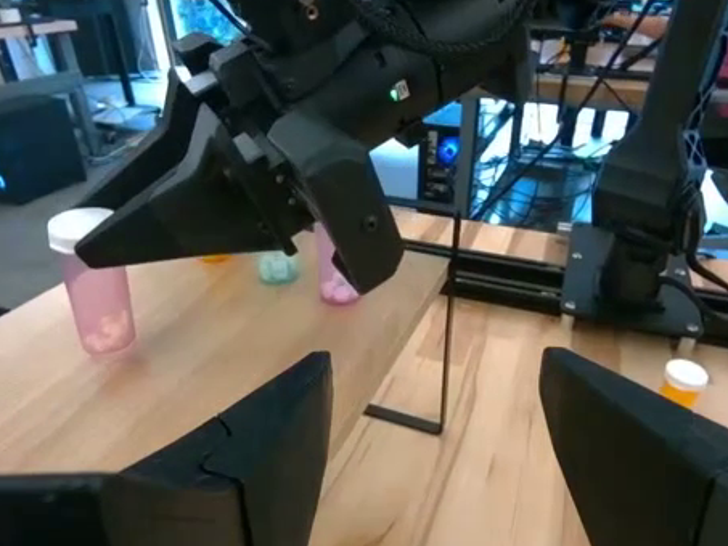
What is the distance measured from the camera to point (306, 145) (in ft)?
0.49

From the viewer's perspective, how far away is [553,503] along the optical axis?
13.09 inches

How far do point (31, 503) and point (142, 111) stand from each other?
438.7 cm

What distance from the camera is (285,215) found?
0.20 m

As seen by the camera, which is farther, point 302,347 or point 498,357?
point 498,357

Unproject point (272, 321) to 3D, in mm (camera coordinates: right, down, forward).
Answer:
(-46, 25, 267)

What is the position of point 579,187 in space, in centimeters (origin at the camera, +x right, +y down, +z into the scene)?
(109.9, -43.8, 261.0)

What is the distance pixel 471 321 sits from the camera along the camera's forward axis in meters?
0.51

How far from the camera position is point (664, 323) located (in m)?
0.46

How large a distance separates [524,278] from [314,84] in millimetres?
414

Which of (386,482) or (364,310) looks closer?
(364,310)

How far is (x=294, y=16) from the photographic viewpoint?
176 mm

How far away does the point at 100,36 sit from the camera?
374.2 cm

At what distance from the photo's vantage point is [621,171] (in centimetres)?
43.6

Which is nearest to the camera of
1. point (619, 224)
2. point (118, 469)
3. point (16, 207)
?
point (118, 469)

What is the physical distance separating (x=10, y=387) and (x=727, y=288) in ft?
1.85

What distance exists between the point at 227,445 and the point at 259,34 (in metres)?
0.16

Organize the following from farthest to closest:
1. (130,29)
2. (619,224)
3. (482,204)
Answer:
(130,29) > (482,204) > (619,224)

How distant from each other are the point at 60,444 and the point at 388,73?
18.9 centimetres

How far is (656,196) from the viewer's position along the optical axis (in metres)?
0.42

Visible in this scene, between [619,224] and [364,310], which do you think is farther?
[619,224]

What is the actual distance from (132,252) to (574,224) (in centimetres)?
56.2

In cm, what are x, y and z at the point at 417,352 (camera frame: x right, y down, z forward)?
(4.8, 7.2, 47.0)
